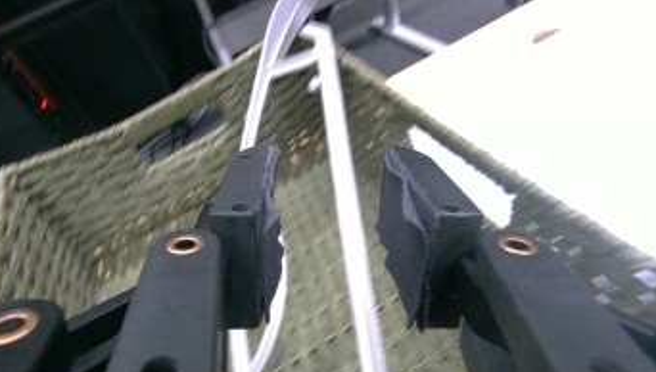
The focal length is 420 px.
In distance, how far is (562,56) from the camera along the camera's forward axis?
435mm

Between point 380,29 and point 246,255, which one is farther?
point 380,29

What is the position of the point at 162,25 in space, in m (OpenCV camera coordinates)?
(-0.630, -0.606, 1.549)

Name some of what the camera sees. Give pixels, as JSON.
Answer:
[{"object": "white hanger", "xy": [346, 188]}]

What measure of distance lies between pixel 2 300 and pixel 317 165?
25.5 centimetres

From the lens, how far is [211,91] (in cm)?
33.8

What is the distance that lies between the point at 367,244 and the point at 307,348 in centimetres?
8.6

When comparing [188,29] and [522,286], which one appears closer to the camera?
[522,286]

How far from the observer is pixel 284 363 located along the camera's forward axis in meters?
0.261

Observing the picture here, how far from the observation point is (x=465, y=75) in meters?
0.468

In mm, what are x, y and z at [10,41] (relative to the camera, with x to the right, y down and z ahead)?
(-640, -292, 801)

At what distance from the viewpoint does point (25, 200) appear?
30.0 cm

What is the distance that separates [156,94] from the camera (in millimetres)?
1590

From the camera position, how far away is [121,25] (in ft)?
4.634

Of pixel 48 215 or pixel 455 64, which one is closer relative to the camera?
pixel 48 215

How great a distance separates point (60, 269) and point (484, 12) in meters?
1.919

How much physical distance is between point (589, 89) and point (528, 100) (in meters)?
0.052

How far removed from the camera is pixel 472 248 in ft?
0.277
